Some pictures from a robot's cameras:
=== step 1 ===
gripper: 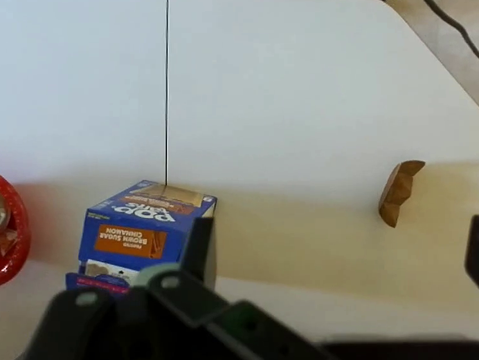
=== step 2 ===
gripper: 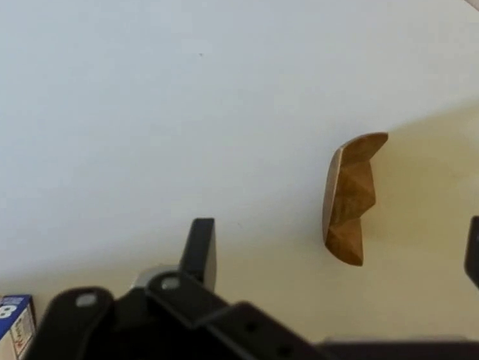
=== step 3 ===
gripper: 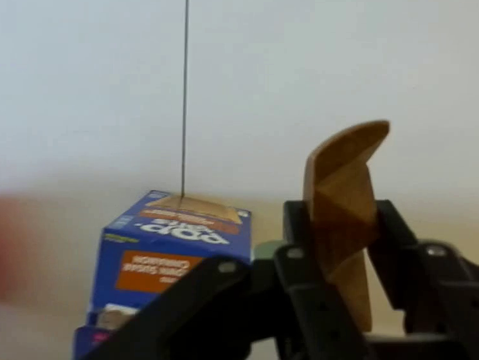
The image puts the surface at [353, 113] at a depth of 401 millimetres.
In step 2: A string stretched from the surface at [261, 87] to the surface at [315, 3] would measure 52 millimetres.
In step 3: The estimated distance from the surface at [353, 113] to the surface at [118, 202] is 218 millimetres.
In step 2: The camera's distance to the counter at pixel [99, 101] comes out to 259 millimetres.
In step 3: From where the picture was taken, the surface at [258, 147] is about 408 millimetres away.
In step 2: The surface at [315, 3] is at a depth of 245 millimetres.
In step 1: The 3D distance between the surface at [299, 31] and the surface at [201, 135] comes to 156 millimetres.
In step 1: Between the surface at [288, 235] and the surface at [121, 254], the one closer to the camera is the surface at [121, 254].
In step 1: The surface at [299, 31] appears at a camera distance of 494 millimetres.
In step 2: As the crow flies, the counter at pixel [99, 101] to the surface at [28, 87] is 37 millimetres.
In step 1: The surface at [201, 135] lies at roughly 532 millimetres from the camera.
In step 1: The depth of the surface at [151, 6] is 514 millimetres.
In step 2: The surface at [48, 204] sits 277 millimetres from the camera.
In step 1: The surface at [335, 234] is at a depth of 529 millimetres.
